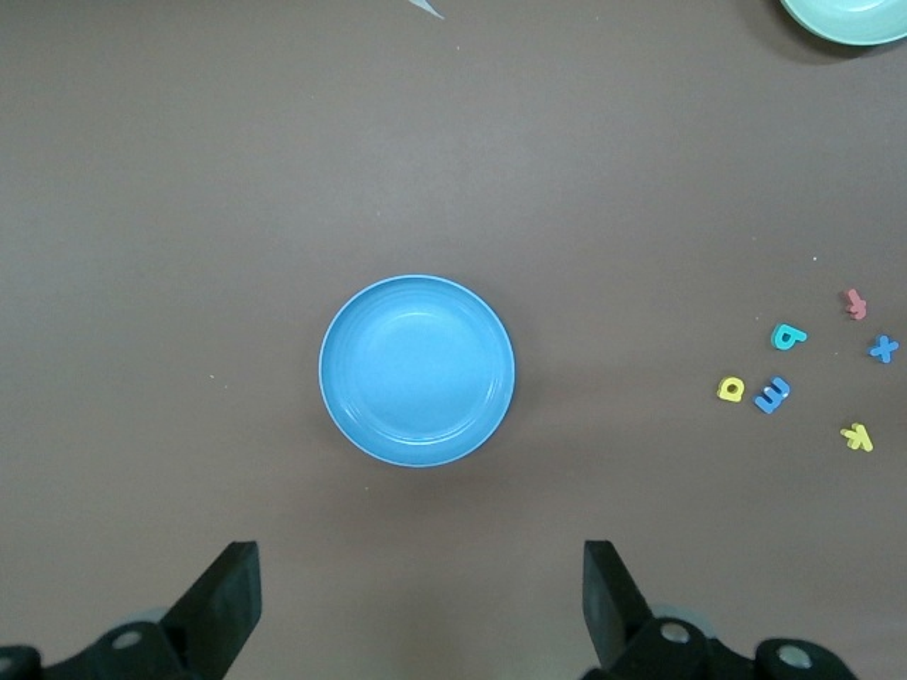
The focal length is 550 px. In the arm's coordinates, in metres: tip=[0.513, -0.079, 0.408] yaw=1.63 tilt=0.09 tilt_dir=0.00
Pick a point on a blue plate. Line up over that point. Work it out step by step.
Blue plate: pixel (417, 374)
Going straight down, the gripper lands at: (450, 336)
Gap right in the image ≈ -0.035 m
Gap up in the image ≈ -0.039 m
Image right, in the arm's axes = (cos(yaw), sin(yaw)) = (cos(1.63), sin(1.63)) = (-0.059, 0.998)
Image up, in the arm's axes = (-sin(yaw), cos(yaw)) = (-0.998, -0.059)
Move = gap right * image right + gap up * image up = -0.035 * (-0.059, 0.998) + (-0.039) * (-0.998, -0.059) = (0.041, -0.033) m
New position = tip + move = (0.513, -0.079) + (0.041, -0.033) = (0.554, -0.112) m
Distance to move = sqrt(0.041^2 + (-0.033)^2) = 0.053 m
Lined up before moving (within 0.02 m)? 0.053 >= 0.02, so no
